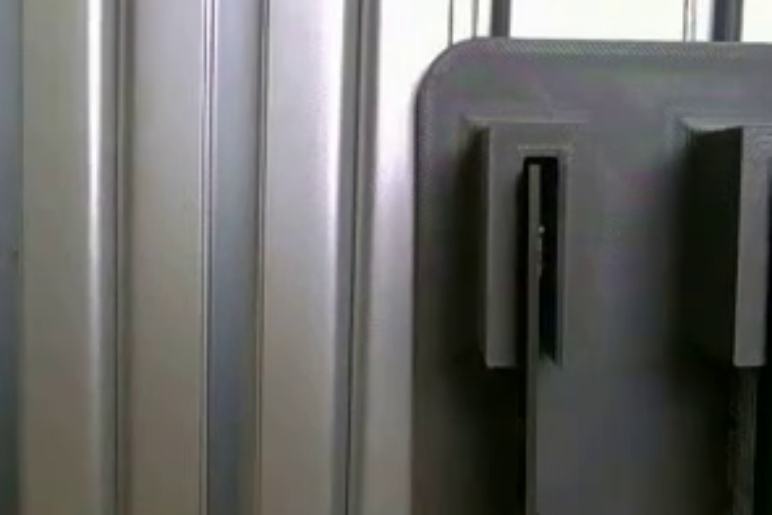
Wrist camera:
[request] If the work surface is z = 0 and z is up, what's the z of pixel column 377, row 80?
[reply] around 0.000 m
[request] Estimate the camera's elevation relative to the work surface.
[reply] around 0.175 m
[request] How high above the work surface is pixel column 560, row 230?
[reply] around 0.030 m
